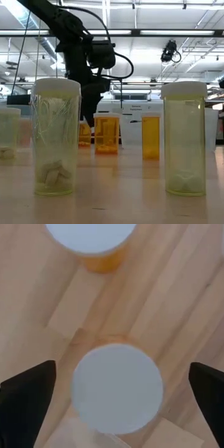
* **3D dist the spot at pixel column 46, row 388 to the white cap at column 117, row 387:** 3 cm.
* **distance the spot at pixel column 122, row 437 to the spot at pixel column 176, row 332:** 10 cm.
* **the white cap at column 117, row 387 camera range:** 9 cm.
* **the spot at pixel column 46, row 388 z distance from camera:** 9 cm.
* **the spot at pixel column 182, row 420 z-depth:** 16 cm.
